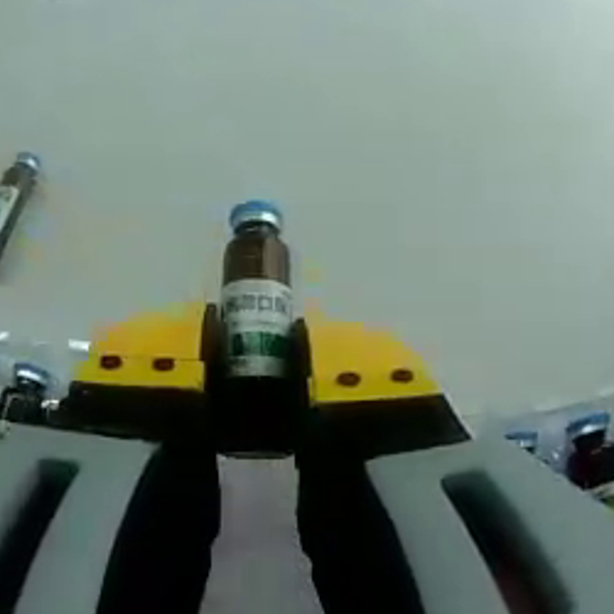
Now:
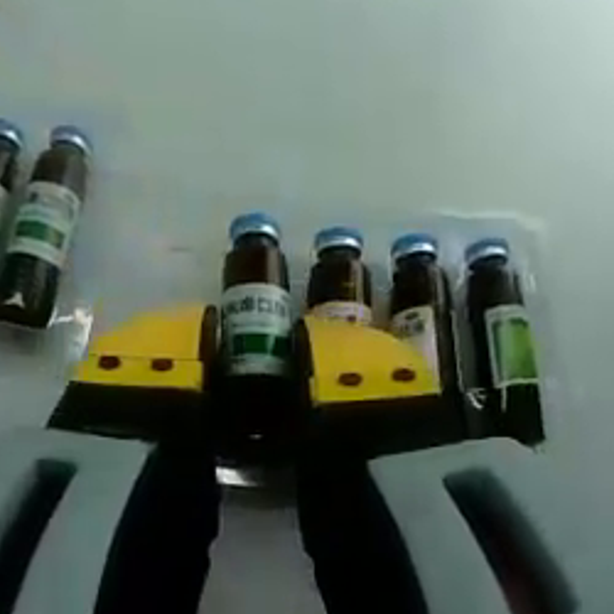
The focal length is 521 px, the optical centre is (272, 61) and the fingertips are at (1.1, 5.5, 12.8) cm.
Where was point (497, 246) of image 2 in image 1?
[600, 422]
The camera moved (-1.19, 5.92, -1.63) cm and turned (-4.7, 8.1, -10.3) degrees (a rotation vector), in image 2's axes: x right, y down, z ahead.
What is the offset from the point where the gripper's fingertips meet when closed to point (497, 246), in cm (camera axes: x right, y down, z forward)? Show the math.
Match in image 1: (600, 422)
Lens distortion: too large to triangulate
Depth ≈ 14.8 cm
Right of the camera ≈ 7.2 cm
Down from the camera ≈ 5.9 cm
Offset = (right, down, depth) - fingertips = (7.2, 5.9, 14.8) - (1.1, 5.5, 12.8) = (6.1, 0.4, 2.0) cm
If I closed now, would that point be between the fingertips? no
